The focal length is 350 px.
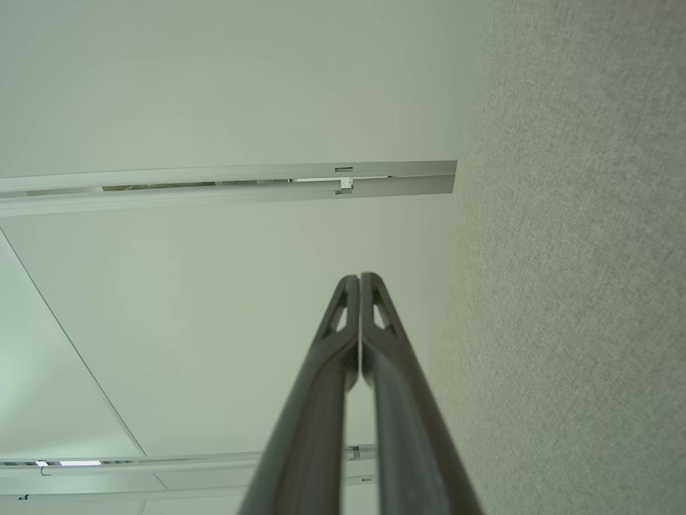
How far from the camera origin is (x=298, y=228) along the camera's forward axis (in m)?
0.802

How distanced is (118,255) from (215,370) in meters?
0.433

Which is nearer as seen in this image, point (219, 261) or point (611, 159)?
point (611, 159)

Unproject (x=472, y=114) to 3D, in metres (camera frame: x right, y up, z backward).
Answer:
(0.119, 0.130, -0.318)

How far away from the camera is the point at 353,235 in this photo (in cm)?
82.0

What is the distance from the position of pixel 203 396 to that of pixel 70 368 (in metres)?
0.378

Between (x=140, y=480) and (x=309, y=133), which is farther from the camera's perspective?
(x=140, y=480)

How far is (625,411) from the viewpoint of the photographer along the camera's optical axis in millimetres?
156

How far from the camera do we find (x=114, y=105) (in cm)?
64.0

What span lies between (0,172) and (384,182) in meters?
0.791

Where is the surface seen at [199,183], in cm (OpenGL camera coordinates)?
(-30.3, 15.6, -74.3)

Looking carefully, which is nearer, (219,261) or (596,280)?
(596,280)

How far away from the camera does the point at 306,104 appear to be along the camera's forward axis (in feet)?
2.129

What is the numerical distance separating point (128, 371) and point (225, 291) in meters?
0.447

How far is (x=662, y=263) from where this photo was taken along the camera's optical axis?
0.443 feet

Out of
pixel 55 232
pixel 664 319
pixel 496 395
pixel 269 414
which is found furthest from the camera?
pixel 269 414

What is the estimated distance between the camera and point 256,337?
98.0 centimetres

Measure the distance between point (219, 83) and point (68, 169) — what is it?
14.54 inches

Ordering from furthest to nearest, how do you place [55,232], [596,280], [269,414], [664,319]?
[269,414] > [55,232] > [596,280] > [664,319]

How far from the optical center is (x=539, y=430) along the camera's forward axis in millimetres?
222

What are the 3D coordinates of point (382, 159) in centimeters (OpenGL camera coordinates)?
(8.0, 19.9, -71.2)

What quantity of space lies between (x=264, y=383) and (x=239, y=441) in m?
0.345

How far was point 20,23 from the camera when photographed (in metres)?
0.562
